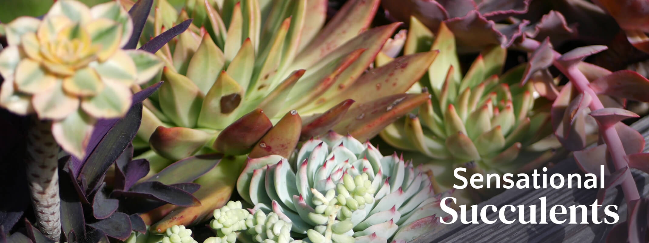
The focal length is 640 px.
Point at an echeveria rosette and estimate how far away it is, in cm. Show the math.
Location: (472, 111)
Opposite edges: (405, 50), (550, 153)
Size in pixels = √((550 - 405)² + (153 - 50)²) = 178 px
Actual size ≈ 12.3 cm
Distance = focal length · actual size / size in pixels = 640 · 12.3 / 178 = 44.2 cm
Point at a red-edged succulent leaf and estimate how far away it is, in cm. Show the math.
Location: (378, 114)
Opposite edges: (336, 131), (429, 94)
Size in pixels = √((429 - 336)² + (131 - 94)²) = 100 px
Actual size ≈ 6.4 cm
Distance = focal length · actual size / size in pixels = 640 · 6.4 / 100 = 41.0 cm
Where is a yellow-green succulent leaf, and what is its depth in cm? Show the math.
Location: (444, 59)
Opposite edges: (437, 93), (445, 24)
Size in pixels = √((445 - 437)² + (93 - 24)²) = 69 px
Actual size ≈ 5.1 cm
Distance = focal length · actual size / size in pixels = 640 · 5.1 / 69 = 47.3 cm
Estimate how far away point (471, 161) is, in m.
0.437
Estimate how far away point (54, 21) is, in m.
0.218
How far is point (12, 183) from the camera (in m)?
0.307
